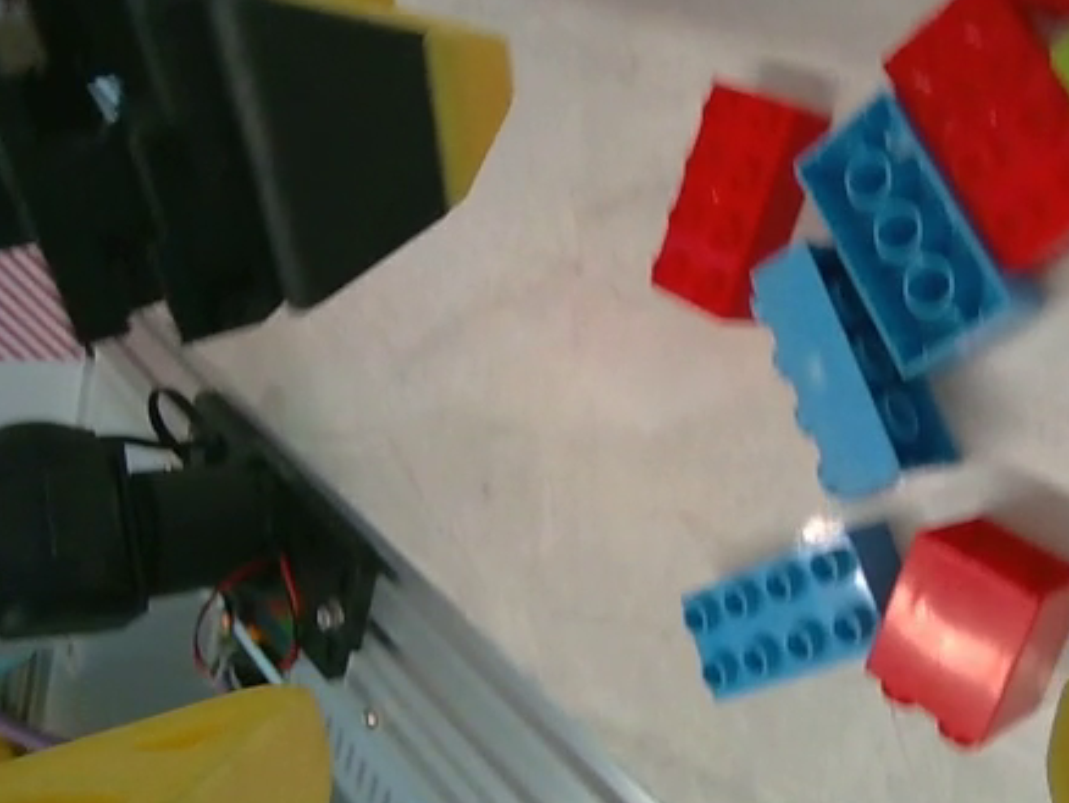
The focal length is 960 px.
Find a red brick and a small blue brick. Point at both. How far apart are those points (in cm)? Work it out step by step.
Red brick: at (975, 628), depth ≈ 20.9 cm
Small blue brick: at (791, 611), depth ≈ 25.7 cm
Gap in the image plane ≈ 3.5 cm
Depth gap = 25.7 - 20.9 = 4.8 cm
Distance = √(gap in the image plane² + depth gap²) = √(3.5² + 4.8²) = 5.9 cm
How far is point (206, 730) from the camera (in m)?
0.080
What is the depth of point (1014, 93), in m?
0.215
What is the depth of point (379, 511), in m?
0.431
